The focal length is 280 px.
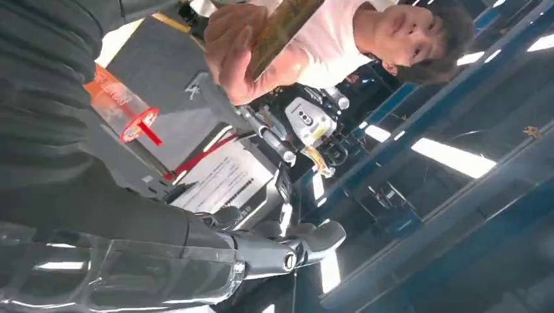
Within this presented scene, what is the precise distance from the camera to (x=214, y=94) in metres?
3.73

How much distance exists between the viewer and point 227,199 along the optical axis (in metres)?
6.32

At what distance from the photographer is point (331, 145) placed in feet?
7.41

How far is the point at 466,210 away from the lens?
2.15m

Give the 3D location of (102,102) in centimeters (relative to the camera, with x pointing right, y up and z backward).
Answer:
(-32.3, 10.4, -51.6)

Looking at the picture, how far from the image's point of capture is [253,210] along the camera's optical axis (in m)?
6.46

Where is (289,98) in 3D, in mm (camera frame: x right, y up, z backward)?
(86, 465, -2170)

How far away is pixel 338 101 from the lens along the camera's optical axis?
2.18 m

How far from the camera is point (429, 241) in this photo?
223.2cm

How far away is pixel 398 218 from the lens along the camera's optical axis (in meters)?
2.21

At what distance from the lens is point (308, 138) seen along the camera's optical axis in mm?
2120

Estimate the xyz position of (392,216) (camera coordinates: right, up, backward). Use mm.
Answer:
(912, -462, -2233)
